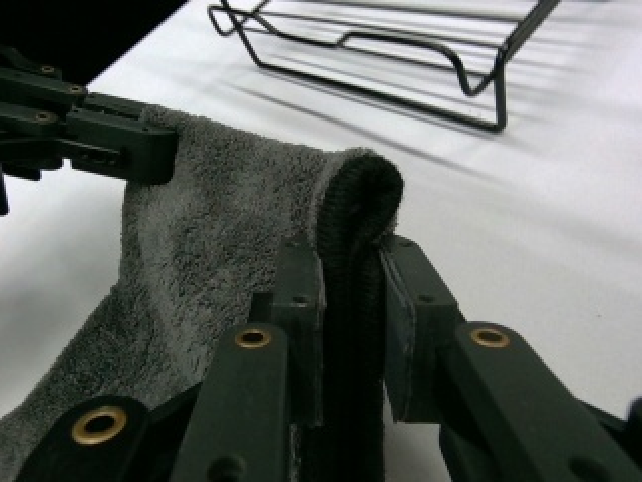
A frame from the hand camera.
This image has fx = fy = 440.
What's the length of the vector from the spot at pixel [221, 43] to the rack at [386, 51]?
Straight line: 16.5 centimeters.
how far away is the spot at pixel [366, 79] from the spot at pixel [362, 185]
~19.4 centimeters
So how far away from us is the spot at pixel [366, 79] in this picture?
It's roughly 26.7 centimeters from the lens.
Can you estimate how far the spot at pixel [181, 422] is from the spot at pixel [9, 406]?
Roughly 21.4 centimeters in a straight line.
